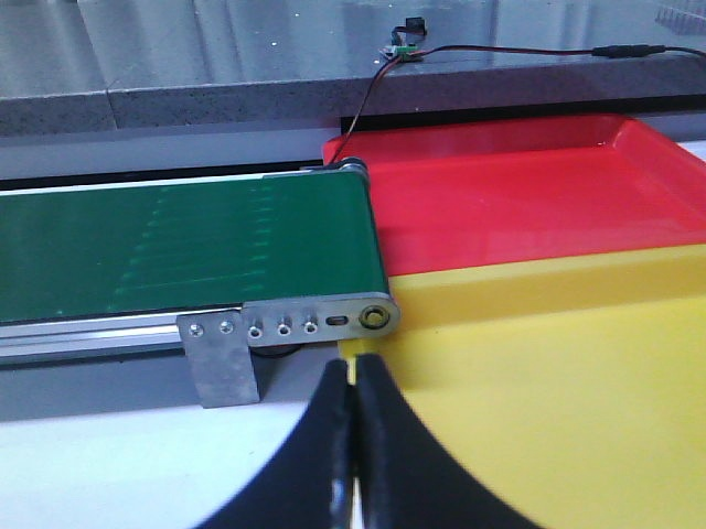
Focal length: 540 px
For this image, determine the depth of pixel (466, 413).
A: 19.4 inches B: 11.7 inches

B

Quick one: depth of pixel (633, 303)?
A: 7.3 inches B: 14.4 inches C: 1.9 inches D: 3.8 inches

B

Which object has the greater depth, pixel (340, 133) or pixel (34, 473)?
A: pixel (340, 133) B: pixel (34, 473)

A

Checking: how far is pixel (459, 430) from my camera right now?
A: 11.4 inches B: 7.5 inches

A

